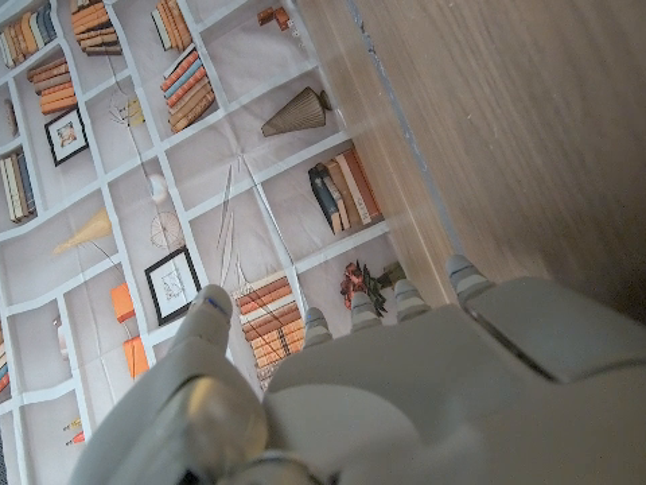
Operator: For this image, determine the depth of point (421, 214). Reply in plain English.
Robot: The range from the camera to point (421, 214) is 13.0 inches.
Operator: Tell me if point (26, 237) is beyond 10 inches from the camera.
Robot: Yes
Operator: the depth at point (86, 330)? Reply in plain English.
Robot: Measured from the camera, point (86, 330) is 21.5 inches away.
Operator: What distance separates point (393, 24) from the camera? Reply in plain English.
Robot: In camera coordinates, point (393, 24) has a depth of 9.1 inches.
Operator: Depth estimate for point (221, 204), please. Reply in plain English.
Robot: Relative to the camera, point (221, 204) sits at a depth of 21.9 inches.
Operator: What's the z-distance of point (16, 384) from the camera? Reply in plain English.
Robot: Relative to the camera, point (16, 384) sits at a depth of 21.6 inches.
